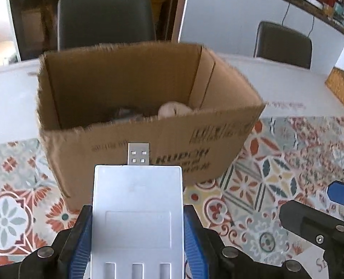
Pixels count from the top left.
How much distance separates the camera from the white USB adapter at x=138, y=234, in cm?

10.2 cm

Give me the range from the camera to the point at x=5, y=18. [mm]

937 mm

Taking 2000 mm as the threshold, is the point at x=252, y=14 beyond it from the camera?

no

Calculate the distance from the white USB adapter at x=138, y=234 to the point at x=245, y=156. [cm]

32.5 cm

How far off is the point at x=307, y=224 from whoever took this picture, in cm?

10.5 cm

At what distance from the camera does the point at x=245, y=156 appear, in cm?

38.9 cm

